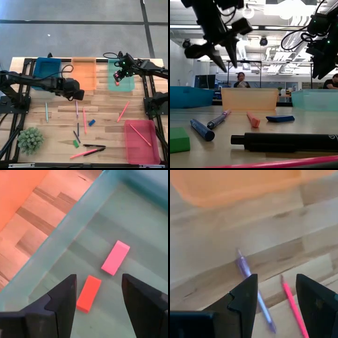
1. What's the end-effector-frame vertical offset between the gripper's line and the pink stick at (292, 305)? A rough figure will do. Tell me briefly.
Nudge it 11 cm down.
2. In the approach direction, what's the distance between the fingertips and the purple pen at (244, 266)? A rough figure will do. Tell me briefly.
10 cm forward.
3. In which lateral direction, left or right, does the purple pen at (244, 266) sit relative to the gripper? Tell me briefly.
I'd say left.
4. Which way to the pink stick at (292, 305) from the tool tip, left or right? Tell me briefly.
Right.
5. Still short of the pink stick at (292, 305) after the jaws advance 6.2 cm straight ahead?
yes
